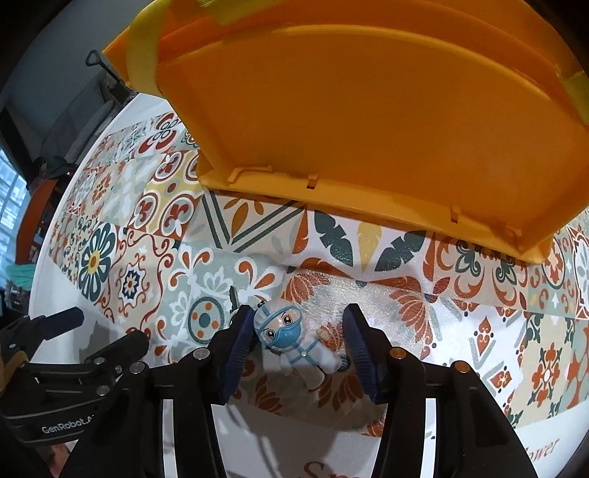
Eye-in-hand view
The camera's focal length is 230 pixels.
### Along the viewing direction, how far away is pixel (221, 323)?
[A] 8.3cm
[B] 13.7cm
B

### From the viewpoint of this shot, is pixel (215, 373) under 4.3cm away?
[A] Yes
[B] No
B

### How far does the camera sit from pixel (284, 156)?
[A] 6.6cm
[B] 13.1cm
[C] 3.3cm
B

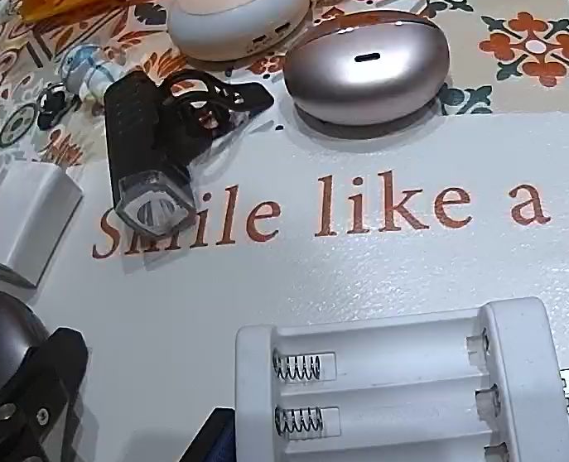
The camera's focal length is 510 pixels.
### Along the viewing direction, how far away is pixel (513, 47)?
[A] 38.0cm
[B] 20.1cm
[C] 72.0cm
B

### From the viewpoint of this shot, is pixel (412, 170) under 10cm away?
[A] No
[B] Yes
A

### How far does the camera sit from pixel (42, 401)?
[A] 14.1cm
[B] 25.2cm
A

